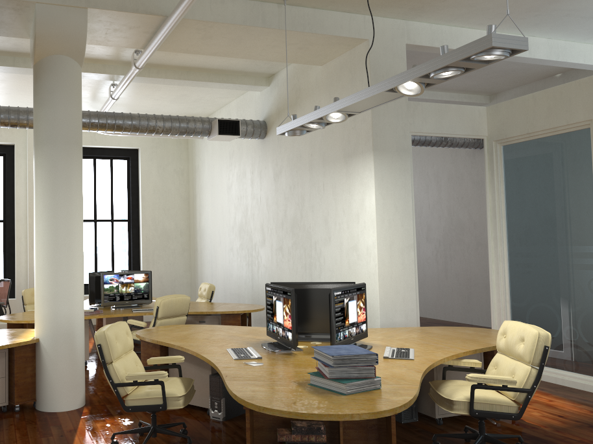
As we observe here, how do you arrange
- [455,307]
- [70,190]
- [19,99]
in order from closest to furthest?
[70,190], [19,99], [455,307]

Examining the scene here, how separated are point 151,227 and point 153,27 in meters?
7.09

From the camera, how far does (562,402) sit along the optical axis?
648 centimetres

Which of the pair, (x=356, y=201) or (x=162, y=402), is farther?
(x=356, y=201)

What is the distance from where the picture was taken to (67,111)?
18.8ft

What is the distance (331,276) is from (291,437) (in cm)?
462

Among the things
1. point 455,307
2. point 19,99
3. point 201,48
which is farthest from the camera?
point 455,307

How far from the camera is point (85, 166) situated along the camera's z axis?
19634 millimetres

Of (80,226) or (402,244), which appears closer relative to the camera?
(80,226)

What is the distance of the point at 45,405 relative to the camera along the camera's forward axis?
5.53 metres

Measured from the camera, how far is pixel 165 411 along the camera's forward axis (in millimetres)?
5668

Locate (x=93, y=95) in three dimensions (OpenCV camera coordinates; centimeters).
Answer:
(-364, -229, 991)

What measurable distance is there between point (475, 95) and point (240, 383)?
9.39 m

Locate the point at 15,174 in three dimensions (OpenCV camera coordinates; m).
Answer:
(-5.89, -1.02, 11.36)

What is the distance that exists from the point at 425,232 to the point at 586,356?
21.4 feet

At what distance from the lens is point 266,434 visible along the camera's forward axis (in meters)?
3.72

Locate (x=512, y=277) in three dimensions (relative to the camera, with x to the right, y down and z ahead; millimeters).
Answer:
(2665, 701, 7884)

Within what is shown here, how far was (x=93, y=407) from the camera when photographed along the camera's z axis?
5.74 m

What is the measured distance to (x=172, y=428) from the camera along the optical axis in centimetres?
517

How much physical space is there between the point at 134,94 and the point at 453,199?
22.6 ft

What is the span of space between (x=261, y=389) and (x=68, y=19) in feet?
13.8

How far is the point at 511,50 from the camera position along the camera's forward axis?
4.09 m

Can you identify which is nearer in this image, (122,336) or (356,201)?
(122,336)
